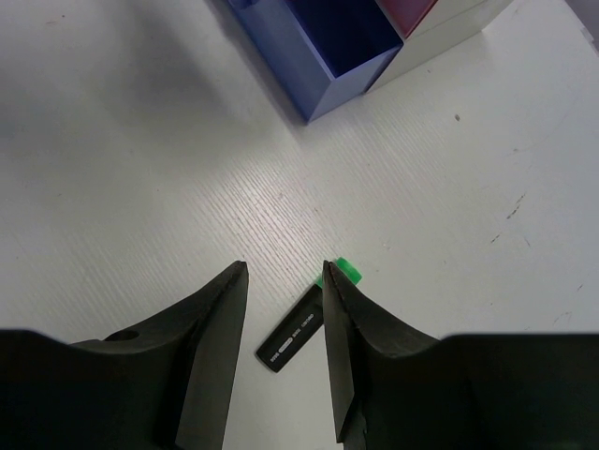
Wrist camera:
Q: Depth of point column 287, row 67 from the viewer? Report lengths in cm. Round it.
A: 30cm
Q: Depth of point column 177, row 211 from the viewer? Report lengths in cm. Round it.
A: 30cm
Q: Depth of point column 276, row 428 from the viewer? Report lengths in cm. Round it.
A: 29cm
Q: Depth of point column 7, row 319 from the viewer? Report lengths in cm. Round it.
A: 26cm
Q: Depth of point column 488, row 134 from the viewer? Report lengths in cm. Round it.
A: 38cm
Q: Depth of point column 343, row 190 from the viewer? Report lengths in cm. Round it.
A: 33cm
